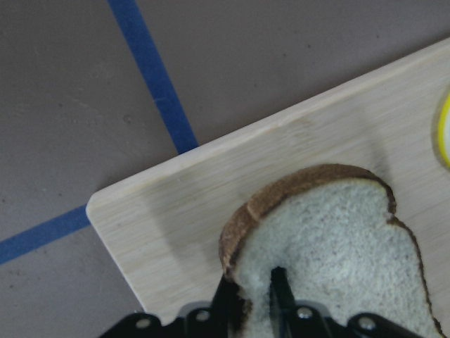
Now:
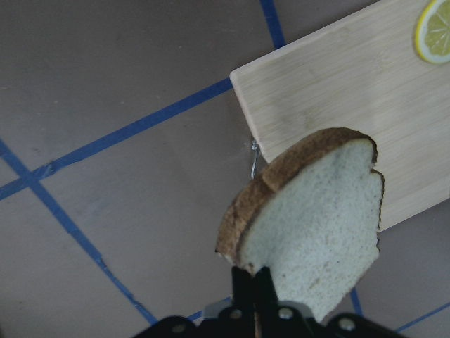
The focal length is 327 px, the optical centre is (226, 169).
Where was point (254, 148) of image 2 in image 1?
hidden
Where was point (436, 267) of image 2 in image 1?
out of view
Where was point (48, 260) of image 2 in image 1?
out of view
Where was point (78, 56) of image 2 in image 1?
out of view
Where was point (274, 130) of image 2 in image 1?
[179, 299]
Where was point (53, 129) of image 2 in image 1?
out of view
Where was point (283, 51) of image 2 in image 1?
[184, 160]
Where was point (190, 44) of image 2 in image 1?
[5, 145]
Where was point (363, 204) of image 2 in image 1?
moved
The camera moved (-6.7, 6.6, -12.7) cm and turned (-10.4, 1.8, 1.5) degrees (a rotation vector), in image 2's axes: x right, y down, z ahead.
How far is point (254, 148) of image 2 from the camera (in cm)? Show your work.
Match in image 1: hidden, so can't triangulate
Depth by eye ≈ 30.6 cm
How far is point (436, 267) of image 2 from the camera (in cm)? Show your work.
Match in image 1: out of view, so can't triangulate
Depth by eye ≈ 45.9 cm
